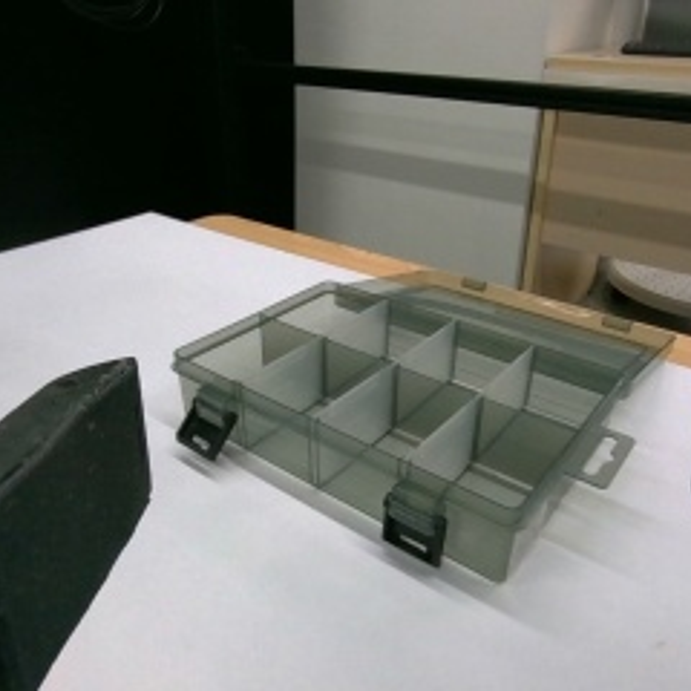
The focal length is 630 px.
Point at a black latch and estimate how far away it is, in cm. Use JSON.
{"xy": [413, 528], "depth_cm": 24.6}
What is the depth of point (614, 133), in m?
1.331
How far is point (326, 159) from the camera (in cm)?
176.1
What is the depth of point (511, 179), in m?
1.474
